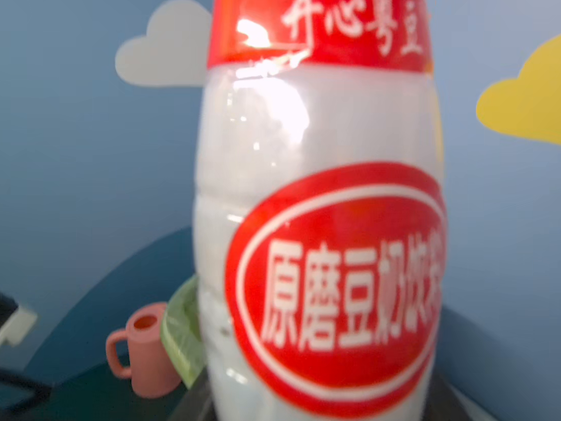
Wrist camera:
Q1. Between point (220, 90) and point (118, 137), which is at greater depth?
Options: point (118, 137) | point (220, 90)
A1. point (118, 137)

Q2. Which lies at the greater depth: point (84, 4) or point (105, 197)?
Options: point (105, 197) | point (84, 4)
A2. point (105, 197)

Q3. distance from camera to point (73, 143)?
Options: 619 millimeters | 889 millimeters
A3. 619 millimeters

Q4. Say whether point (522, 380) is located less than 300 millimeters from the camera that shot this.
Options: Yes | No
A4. No

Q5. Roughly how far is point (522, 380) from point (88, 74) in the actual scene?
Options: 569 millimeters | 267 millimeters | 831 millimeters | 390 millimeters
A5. 831 millimeters

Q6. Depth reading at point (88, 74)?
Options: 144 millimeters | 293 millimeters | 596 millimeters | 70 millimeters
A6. 596 millimeters

